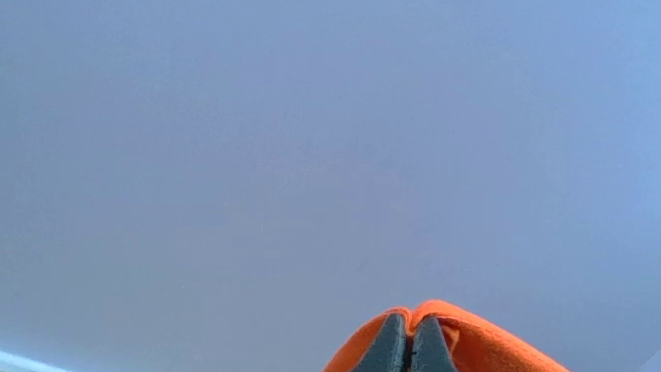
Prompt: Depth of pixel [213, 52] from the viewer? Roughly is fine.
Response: 69 centimeters

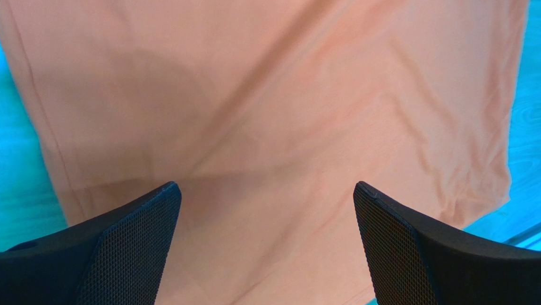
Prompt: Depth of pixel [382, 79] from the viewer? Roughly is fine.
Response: 24 centimeters

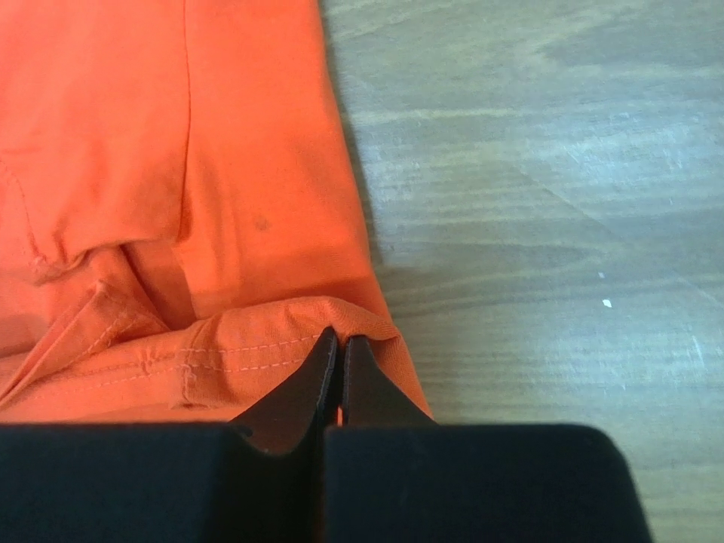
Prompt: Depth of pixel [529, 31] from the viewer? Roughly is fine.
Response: 17 centimeters

